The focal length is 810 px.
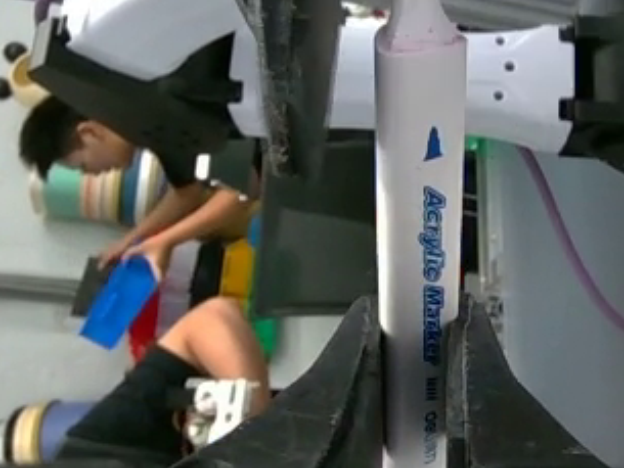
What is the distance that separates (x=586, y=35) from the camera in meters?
0.441

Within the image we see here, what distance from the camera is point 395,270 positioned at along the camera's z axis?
0.404 feet

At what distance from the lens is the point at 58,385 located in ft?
9.359

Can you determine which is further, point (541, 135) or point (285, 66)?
point (541, 135)

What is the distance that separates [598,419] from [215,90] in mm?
442

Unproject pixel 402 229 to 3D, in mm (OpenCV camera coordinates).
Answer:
(13, -1, 119)

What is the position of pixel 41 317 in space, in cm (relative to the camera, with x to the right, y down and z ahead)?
(-89.0, 27.9, 288.8)

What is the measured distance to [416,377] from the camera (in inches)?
5.18

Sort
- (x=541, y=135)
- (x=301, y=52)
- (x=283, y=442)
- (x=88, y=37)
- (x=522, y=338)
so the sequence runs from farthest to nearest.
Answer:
1. (x=522, y=338)
2. (x=541, y=135)
3. (x=88, y=37)
4. (x=301, y=52)
5. (x=283, y=442)

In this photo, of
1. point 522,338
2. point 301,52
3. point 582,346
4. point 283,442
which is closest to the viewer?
point 283,442

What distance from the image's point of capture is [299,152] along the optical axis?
10.4 cm

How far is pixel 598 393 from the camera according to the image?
0.681 m

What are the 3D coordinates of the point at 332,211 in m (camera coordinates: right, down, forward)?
(0.047, -0.048, 1.711)

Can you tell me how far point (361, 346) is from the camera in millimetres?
116

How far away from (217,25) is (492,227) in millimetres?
675

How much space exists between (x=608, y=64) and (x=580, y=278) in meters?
0.345

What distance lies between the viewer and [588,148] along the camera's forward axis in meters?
0.448

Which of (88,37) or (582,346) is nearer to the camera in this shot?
(88,37)

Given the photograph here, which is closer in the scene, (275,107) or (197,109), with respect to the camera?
(275,107)

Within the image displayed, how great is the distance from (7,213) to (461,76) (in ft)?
9.881

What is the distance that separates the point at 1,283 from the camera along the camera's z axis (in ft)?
9.497

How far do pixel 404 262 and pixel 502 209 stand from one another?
0.887 meters

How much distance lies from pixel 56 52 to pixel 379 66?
13.38 inches
